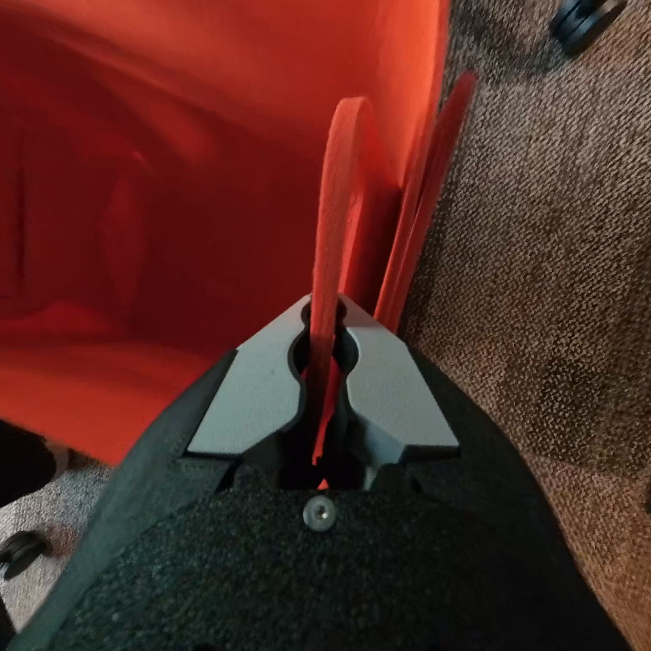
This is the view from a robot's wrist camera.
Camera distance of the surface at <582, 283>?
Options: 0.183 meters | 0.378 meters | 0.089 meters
0.378 meters

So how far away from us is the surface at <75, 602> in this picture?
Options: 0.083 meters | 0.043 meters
0.043 meters

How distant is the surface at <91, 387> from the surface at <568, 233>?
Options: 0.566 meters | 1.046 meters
0.566 meters

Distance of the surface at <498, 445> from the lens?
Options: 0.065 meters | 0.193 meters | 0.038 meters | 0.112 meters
0.065 meters

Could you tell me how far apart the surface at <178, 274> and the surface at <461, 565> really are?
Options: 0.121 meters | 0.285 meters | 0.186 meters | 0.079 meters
0.285 meters

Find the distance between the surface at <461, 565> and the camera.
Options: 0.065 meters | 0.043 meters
0.043 meters

